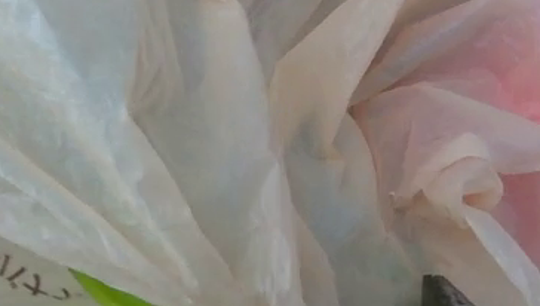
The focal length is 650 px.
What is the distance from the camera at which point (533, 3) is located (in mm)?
180

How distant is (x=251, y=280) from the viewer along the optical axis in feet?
0.355

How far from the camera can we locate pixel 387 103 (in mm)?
176

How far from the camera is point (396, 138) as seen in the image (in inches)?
6.60

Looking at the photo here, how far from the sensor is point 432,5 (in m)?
0.184

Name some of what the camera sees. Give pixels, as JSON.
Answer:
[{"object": "plastic bag", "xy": [175, 39]}]

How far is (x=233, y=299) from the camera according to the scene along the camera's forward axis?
108 mm

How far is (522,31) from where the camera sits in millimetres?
182
